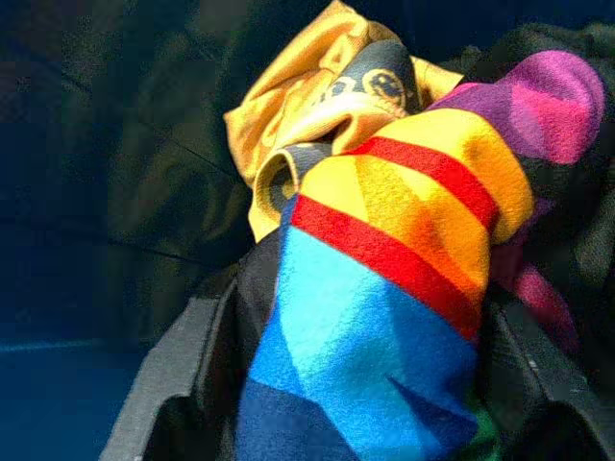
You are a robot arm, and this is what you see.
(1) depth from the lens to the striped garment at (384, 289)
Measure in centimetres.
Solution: 6.8
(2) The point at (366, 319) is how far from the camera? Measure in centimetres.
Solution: 6.7
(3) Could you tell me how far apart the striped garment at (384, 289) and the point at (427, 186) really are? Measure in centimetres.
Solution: 2.1
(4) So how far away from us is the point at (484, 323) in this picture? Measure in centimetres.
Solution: 8.8
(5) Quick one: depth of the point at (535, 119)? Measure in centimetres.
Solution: 8.7
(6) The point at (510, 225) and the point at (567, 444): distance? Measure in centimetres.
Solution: 4.3
